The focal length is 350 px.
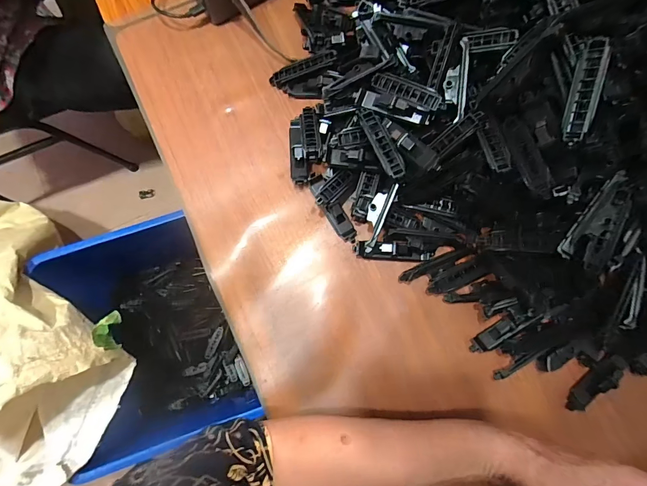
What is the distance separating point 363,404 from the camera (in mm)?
335

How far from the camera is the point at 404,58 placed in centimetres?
36.2

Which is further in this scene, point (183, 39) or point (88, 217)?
point (88, 217)

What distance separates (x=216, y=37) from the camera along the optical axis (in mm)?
410

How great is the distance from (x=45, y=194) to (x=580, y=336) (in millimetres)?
1261

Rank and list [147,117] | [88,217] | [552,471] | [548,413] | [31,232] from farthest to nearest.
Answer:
[88,217] > [31,232] > [147,117] > [548,413] > [552,471]

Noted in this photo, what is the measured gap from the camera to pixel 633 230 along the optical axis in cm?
28.6

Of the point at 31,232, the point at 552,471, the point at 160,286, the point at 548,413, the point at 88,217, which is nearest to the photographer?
the point at 552,471

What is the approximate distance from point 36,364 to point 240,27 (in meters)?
0.55

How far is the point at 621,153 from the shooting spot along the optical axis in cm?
27.6

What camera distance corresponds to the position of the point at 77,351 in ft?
1.79

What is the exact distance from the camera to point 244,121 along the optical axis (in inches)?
15.24

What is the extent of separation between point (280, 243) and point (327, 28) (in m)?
0.24

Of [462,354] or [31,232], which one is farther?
[31,232]

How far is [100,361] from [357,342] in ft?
1.50

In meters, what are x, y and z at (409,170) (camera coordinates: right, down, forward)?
(0.082, -0.069, 0.329)

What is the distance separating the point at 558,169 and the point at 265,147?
281 mm

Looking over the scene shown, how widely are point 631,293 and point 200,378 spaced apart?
0.85 m

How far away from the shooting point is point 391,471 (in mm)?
265

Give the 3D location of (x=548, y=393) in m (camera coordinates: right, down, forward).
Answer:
(0.223, 0.149, 0.342)

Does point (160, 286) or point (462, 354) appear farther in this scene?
point (160, 286)

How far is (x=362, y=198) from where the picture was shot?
0.35 meters

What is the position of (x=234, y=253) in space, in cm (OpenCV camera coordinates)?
(-9.2, 1.1, 35.9)
